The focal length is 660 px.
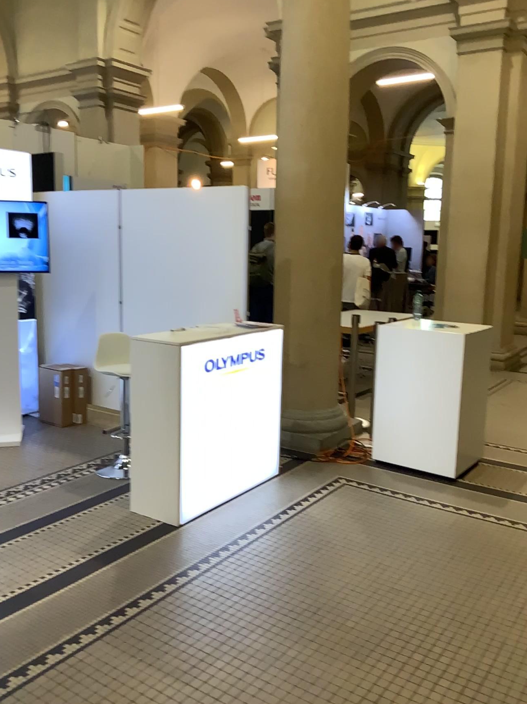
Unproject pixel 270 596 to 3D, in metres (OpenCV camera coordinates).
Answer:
(0.03, 1.07, 2.90)

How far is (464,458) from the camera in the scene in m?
4.45

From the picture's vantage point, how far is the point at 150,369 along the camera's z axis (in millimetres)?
3560

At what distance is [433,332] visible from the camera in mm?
4330

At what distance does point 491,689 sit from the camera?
7.66 feet

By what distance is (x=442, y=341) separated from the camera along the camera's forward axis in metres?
4.29

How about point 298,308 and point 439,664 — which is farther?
point 298,308

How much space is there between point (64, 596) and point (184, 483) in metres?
0.92

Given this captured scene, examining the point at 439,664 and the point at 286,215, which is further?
the point at 286,215

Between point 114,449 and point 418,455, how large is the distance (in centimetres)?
218

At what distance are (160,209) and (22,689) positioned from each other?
348cm

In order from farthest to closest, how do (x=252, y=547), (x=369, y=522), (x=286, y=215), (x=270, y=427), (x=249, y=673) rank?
1. (x=286, y=215)
2. (x=270, y=427)
3. (x=369, y=522)
4. (x=252, y=547)
5. (x=249, y=673)

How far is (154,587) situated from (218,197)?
8.99 feet

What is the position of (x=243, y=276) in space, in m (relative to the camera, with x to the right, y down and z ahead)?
(-0.15, -0.54, 4.69)

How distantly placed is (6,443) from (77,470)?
889 mm

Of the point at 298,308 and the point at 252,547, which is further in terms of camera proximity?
the point at 298,308

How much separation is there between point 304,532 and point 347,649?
104 centimetres

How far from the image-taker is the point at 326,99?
186 inches

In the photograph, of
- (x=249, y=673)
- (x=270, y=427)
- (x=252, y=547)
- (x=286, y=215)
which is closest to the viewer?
(x=249, y=673)

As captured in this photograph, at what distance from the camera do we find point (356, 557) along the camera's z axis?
3283 millimetres

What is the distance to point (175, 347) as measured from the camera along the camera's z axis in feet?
11.5

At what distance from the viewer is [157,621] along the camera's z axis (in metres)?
2.69

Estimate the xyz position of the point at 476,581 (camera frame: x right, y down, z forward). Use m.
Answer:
(0.99, 1.06, 3.05)
